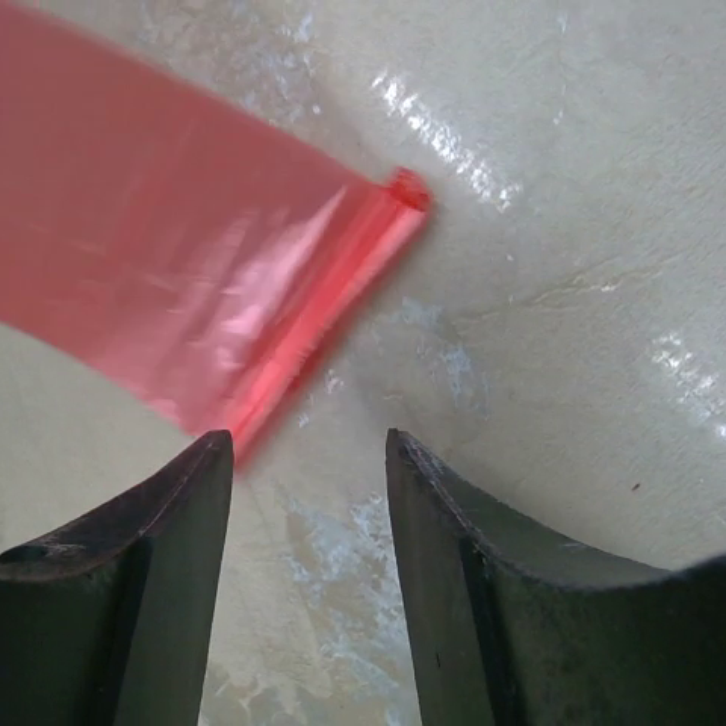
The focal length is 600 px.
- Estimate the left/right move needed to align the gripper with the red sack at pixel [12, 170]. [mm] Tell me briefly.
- Should be 128 mm to the left.
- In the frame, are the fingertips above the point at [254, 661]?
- Yes.
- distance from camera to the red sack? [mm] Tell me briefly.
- Roughly 255 mm from the viewpoint.
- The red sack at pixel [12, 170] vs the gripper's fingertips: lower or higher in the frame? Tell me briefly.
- In the frame, the red sack at pixel [12, 170] appears higher than the gripper's fingertips.
